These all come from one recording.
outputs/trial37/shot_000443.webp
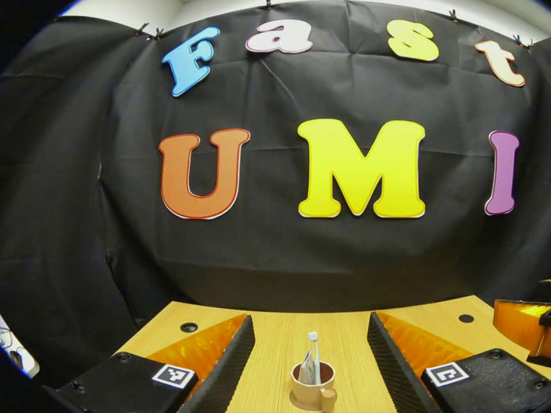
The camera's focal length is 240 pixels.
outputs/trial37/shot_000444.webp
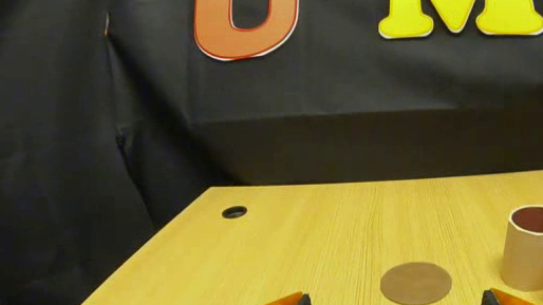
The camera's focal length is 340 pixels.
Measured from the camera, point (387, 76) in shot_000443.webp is 54.1 centimeters away.
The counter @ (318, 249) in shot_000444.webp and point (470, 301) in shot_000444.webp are 23.6 centimeters apart.
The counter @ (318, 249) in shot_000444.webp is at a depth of 47.6 centimeters.
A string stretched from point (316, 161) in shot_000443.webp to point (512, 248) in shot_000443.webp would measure 74.0 centimeters.
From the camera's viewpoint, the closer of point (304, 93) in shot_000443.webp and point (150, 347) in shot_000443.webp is point (150, 347) in shot_000443.webp.
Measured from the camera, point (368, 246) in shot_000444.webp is 45.3 centimeters away.
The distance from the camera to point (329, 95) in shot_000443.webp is 57.6 centimeters.
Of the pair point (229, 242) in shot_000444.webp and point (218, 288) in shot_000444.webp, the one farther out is point (229, 242) in shot_000444.webp.
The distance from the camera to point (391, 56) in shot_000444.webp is 60.8 centimeters.
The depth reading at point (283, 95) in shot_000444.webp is 69.8 centimeters.
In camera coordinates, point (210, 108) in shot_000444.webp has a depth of 76.0 centimeters.
